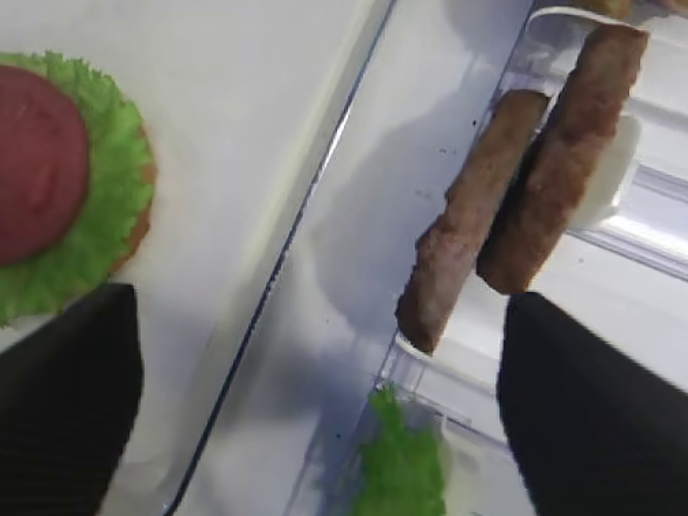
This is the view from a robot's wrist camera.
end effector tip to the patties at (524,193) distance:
7.9 cm.
